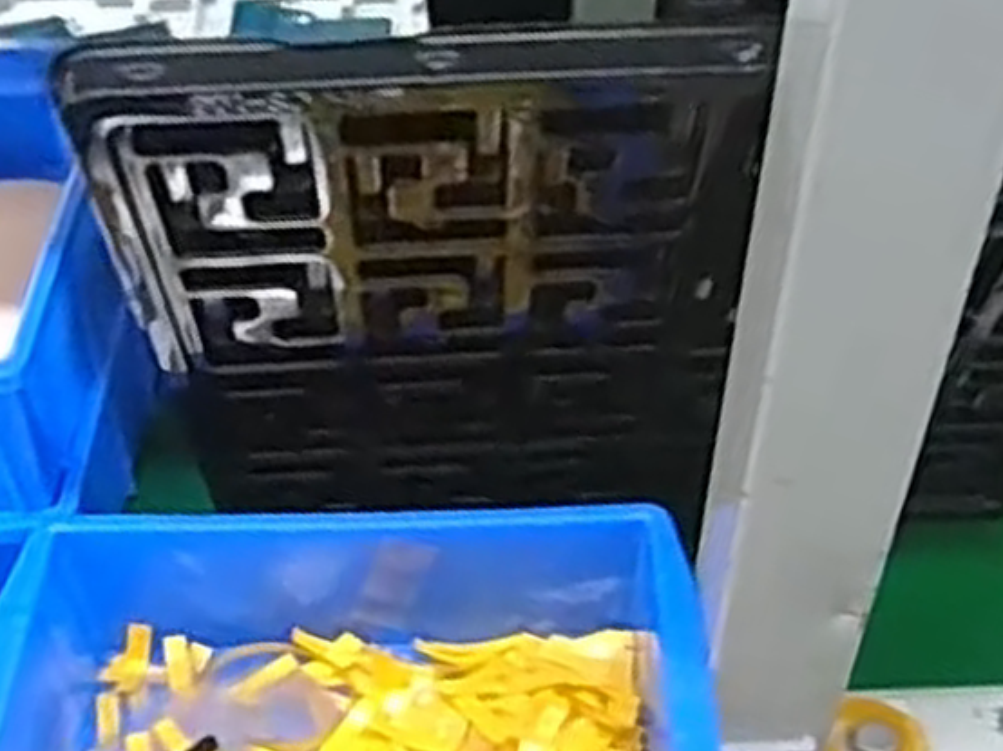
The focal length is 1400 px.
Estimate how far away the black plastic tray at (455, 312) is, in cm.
39.0
